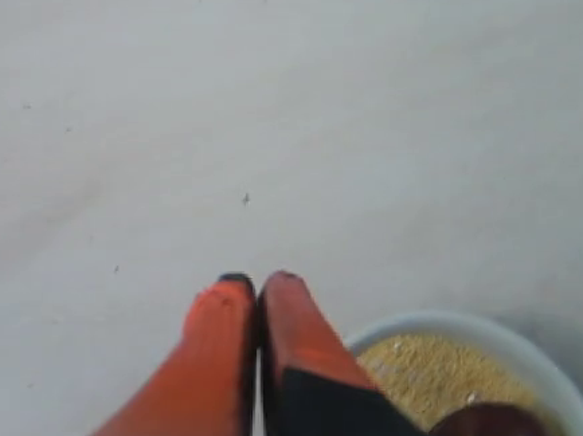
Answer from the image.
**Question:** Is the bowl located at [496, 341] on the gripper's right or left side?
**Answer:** Right.

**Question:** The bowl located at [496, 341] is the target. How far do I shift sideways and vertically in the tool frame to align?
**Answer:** Right by 10.3 centimeters, then down by 11.0 centimeters.

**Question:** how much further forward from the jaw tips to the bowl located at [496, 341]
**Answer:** 14.1 centimeters.

